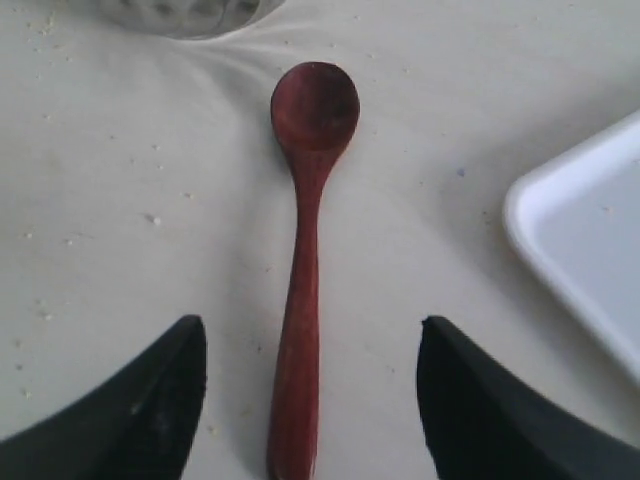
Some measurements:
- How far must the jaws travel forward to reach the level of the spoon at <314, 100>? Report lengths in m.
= 0.142
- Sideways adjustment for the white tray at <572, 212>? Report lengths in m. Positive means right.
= 0.120
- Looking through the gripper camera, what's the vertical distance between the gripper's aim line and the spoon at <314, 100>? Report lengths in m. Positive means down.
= -0.042
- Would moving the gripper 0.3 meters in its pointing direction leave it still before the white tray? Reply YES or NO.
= NO
